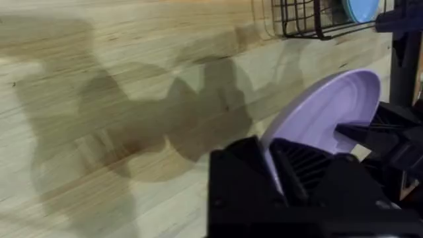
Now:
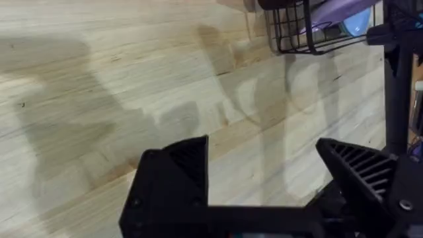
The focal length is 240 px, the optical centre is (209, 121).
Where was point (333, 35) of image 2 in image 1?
[340, 20]
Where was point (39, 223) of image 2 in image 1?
[34, 206]
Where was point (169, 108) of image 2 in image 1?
[168, 91]
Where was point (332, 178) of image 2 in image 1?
hidden
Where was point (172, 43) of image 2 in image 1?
[173, 23]
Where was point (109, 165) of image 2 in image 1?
[105, 149]
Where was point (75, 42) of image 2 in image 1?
[68, 19]
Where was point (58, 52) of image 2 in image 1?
[51, 29]
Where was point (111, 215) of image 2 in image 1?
[107, 200]
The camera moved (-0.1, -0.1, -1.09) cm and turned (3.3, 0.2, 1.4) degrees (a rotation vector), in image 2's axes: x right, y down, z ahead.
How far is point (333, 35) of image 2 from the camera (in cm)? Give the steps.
Same point in image 1: (340, 20)
Lens distortion: small
Corrected for the turn = (340, 20) rotated by (-3.3, -0.2, -1.4) degrees = (334, 33)
Parallax in y = 33 - 35 = -2 px, too small to triangulate
Depth by eye ≈ 62.0 cm
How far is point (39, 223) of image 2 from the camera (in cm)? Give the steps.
Same point in image 1: (34, 206)
Lens distortion: small
Corrected for the turn = (34, 206) rotated by (-3.3, -0.2, -1.4) degrees = (31, 227)
Parallax in x = 31 - 39 = -8 px, too small to triangulate
Depth by eye ≈ 27.1 cm
